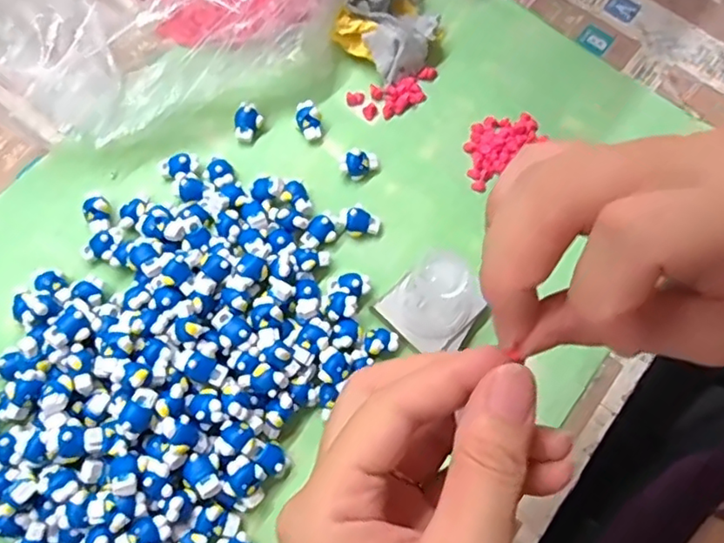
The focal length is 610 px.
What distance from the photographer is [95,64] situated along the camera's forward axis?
1.085 feet

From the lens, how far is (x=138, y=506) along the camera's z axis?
25.6 cm

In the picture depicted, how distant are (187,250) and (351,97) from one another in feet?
0.437

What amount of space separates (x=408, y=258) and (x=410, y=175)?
0.052 meters

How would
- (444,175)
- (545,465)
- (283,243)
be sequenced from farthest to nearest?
(444,175) → (283,243) → (545,465)

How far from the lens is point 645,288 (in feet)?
0.461

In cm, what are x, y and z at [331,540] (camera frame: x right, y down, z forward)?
(-0.8, 7.0, 15.8)

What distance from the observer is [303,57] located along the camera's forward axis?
0.352 metres

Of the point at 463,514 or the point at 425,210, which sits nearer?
the point at 463,514

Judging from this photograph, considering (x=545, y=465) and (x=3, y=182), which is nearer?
(x=545, y=465)

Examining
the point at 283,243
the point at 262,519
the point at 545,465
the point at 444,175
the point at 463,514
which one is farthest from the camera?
the point at 444,175

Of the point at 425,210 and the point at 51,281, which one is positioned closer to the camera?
the point at 51,281

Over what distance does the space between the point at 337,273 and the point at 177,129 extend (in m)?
0.127

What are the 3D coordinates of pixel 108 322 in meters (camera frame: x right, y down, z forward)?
(-0.119, 0.024, 0.283)

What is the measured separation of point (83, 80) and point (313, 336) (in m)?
0.189

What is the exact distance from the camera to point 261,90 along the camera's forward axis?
0.350 m

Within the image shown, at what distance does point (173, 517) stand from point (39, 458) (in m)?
0.064

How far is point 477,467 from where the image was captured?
0.162 metres

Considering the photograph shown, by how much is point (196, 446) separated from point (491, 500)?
0.154 metres

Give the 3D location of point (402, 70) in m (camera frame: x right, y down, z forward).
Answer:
(0.024, -0.119, 0.359)

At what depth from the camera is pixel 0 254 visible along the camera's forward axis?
31.6 centimetres

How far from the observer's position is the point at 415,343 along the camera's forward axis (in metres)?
0.299

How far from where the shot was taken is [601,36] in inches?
15.13
